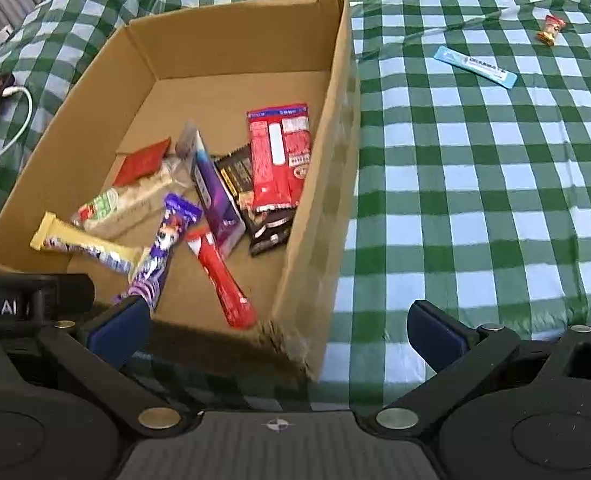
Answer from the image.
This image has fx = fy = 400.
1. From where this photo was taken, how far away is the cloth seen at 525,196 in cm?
33.3 cm.
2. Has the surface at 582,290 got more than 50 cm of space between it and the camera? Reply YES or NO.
NO
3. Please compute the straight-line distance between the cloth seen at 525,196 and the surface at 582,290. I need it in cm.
Roughly 10.6 cm in a straight line.
